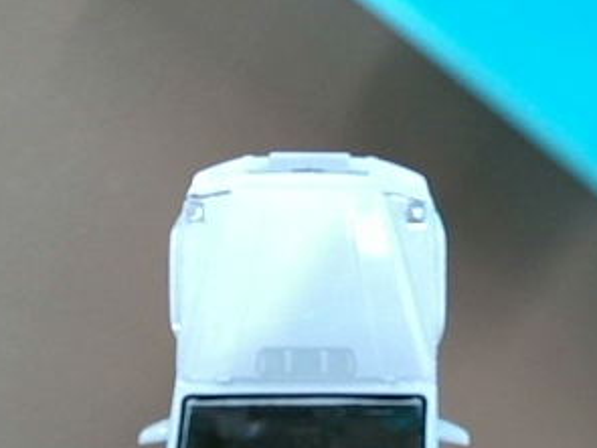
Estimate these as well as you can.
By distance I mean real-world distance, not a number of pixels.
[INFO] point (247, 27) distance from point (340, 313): 7 inches
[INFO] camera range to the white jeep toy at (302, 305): 6 inches
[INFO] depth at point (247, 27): 12 inches
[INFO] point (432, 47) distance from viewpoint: 12 inches
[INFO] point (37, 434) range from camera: 13 inches
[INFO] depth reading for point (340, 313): 6 inches
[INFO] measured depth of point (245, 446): 5 inches
